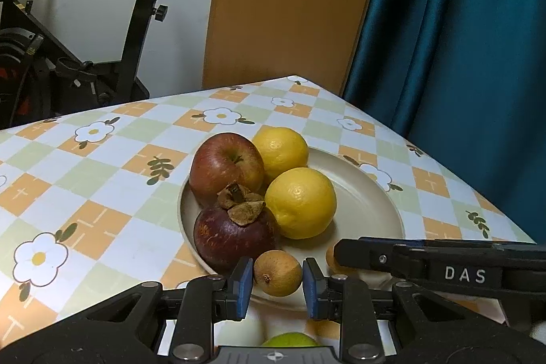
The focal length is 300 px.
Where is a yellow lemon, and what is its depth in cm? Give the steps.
Position in the image: (300, 198)
Opposite edges: (286, 171), (320, 233)
Span in the image = sqrt((320 - 286)^2 + (233 - 171)^2) = 71 px
Physical span: about 5.4 cm
Depth = focal length * physical span / span in the image = 300 * 5.4 / 71 = 22.8 cm
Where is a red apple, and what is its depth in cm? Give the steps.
Position in the image: (227, 158)
Opposite edges: (189, 176), (260, 156)
Span in the image = sqrt((260 - 189)^2 + (176 - 156)^2) = 74 px
Physical span: about 6.1 cm
Depth = focal length * physical span / span in the image = 300 * 6.1 / 74 = 24.7 cm
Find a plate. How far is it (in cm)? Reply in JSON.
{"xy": [366, 212], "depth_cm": 28.8}
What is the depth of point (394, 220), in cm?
26.3
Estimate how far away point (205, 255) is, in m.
0.190
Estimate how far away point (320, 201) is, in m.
0.222
